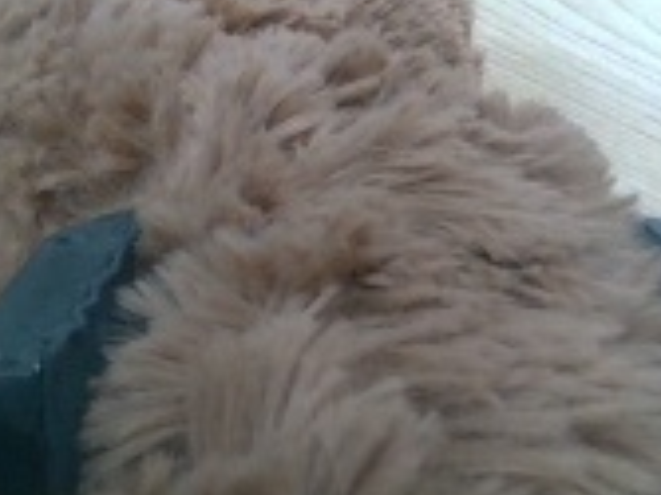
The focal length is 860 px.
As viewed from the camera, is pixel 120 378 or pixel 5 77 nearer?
pixel 120 378

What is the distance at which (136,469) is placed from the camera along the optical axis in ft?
0.234

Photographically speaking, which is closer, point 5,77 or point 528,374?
point 528,374

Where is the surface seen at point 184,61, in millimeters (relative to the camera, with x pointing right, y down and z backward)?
(-16, -21, -96)

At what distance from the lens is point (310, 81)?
0.094 m

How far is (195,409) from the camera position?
0.239 feet

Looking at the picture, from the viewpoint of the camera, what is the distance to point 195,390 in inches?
2.90

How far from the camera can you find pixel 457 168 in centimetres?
9.0

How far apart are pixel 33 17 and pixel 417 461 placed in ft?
0.226

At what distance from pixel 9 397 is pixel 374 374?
30 mm

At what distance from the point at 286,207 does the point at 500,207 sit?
0.85 inches

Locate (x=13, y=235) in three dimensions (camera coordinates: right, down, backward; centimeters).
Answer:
(-3.3, -0.1, -8.9)

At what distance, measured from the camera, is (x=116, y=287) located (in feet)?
0.260

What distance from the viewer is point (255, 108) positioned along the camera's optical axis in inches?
3.60

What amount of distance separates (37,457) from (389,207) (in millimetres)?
40

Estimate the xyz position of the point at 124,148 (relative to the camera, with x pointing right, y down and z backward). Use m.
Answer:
(-0.022, -0.011, -0.091)

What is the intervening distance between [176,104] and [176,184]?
0.010 meters

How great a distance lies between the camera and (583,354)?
7.7 cm

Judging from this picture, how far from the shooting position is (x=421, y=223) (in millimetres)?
84
